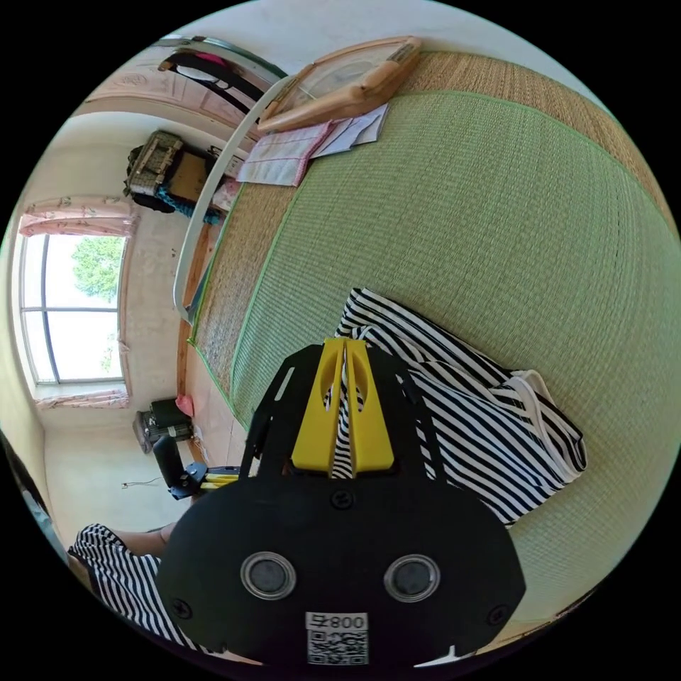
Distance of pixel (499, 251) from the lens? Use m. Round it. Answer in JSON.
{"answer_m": 0.18}
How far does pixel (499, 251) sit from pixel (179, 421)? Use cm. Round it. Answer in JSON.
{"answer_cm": 445}
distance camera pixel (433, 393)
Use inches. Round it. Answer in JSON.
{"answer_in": 8}
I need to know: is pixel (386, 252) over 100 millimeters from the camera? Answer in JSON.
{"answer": true}
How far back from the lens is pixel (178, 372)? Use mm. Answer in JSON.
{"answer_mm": 2814}
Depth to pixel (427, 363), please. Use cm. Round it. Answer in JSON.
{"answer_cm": 21}
